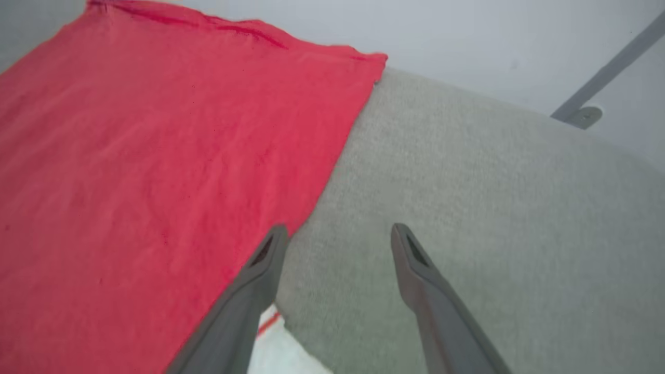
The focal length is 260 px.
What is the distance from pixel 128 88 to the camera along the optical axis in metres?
0.253

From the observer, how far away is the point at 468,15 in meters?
0.318

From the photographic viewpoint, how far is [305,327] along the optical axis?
0.181 m

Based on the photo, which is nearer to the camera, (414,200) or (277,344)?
(277,344)

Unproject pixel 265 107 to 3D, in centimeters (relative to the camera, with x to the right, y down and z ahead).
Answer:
(-6.5, -7.8, 25.5)

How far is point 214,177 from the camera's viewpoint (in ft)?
0.705

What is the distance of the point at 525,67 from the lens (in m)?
0.353

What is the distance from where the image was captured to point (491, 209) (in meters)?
0.227

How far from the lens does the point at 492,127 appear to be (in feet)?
0.884

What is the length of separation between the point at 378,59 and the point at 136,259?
1.001 ft

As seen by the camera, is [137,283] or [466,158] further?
[466,158]

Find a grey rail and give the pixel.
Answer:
[597,78]

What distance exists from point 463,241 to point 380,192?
0.079 metres

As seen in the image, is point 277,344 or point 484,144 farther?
point 484,144

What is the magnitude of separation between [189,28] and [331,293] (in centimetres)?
33.9

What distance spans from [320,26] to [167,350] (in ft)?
1.406

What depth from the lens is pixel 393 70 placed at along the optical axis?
30.1 centimetres

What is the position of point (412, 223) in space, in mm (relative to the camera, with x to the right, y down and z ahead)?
(69, 31, 216)
